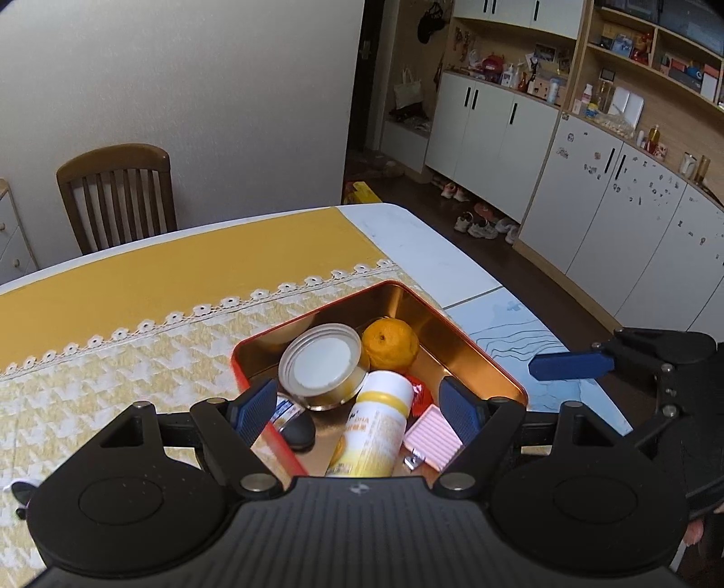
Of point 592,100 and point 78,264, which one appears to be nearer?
point 78,264

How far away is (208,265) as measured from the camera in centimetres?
42.4

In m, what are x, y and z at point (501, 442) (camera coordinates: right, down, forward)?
(0.034, 0.034, 0.071)

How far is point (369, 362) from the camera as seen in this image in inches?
11.30

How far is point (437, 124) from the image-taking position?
7.451 feet

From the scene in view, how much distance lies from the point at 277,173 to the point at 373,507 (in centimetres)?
129.1

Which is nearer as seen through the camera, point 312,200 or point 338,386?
point 338,386

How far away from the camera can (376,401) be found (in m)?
0.249

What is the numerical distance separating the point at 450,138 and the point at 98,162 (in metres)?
2.226

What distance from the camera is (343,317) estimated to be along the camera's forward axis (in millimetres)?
332

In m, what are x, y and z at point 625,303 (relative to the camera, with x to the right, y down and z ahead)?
(1.487, 0.008, 1.457)

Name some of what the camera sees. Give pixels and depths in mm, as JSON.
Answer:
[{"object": "tilted round can", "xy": [324, 367], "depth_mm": 281}, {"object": "pink ribbed box", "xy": [433, 435], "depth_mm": 263}, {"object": "red tin", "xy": [475, 348], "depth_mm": 293}]

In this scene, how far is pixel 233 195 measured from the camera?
1.153 metres

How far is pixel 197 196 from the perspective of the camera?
1.077m

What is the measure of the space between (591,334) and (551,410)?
164.1 cm

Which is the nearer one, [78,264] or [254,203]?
[78,264]

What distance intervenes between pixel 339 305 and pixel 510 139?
6.734 ft

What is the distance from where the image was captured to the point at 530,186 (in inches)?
71.46
